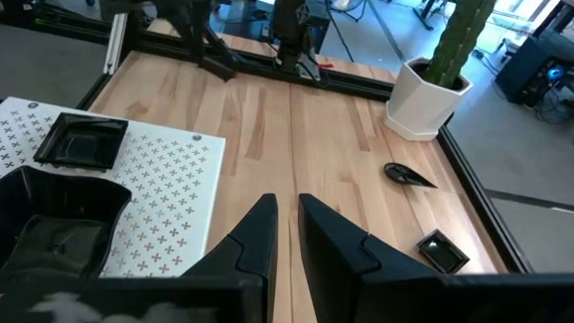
To pick up the square mini plate @ (80, 144), how wide is it across?
1. 0.113 m
2. 0.063 m
3. 0.203 m
2.

What's the z-distance of the square mini plate @ (80, 144) from the camera?
1. 0.139 m
2. 0.031 m
3. 0.066 m
4. 0.294 m
4.

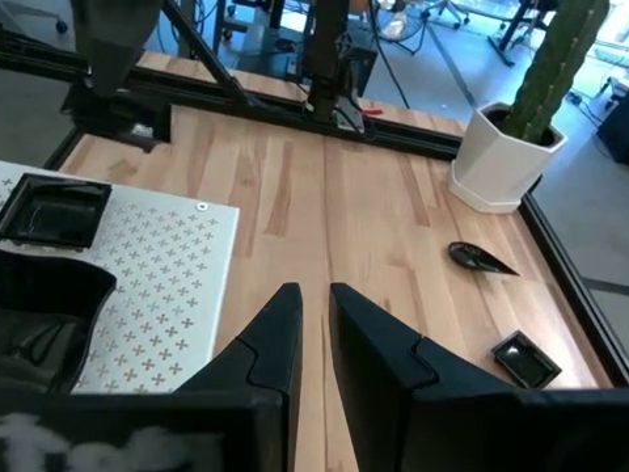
To pick up the square plate @ (51, 214), how wide is it across?
1. 0.064 m
2. 0.029 m
1.

What's the z-distance of the square plate @ (51, 214) from the camera?
1. 0.091 m
2. 0.200 m
3. 0.296 m
4. 0.135 m
3.

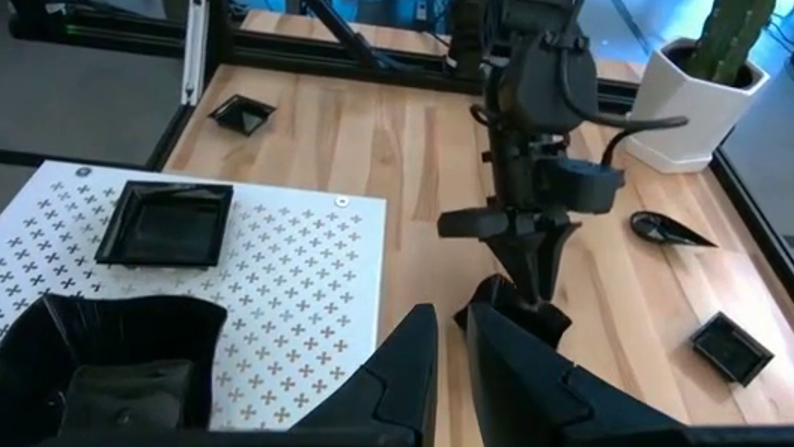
What's the z-distance of the square mini plate @ (166, 228) from the camera?
1. 0.143 m
2. 0.562 m
3. 0.284 m
3.

